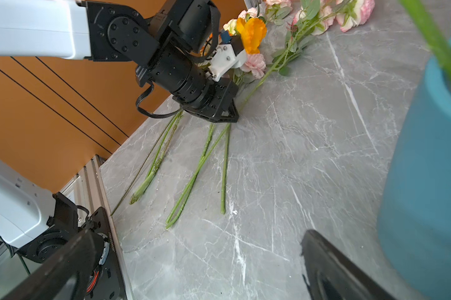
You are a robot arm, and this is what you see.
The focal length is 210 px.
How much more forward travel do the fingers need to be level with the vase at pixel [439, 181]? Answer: 0.013 meters
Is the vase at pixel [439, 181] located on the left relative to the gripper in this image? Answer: no
